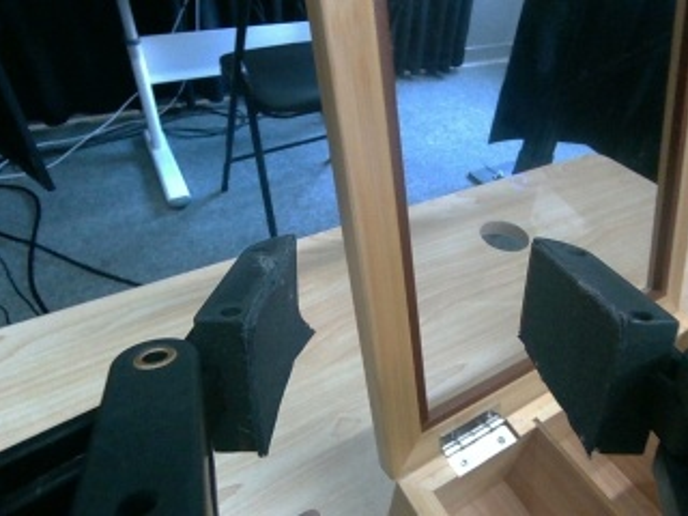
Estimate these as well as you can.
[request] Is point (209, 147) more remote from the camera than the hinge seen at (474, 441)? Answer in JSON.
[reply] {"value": true}
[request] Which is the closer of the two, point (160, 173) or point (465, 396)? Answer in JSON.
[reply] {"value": "point (465, 396)"}
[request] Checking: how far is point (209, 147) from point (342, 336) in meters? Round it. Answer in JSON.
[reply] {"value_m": 1.56}
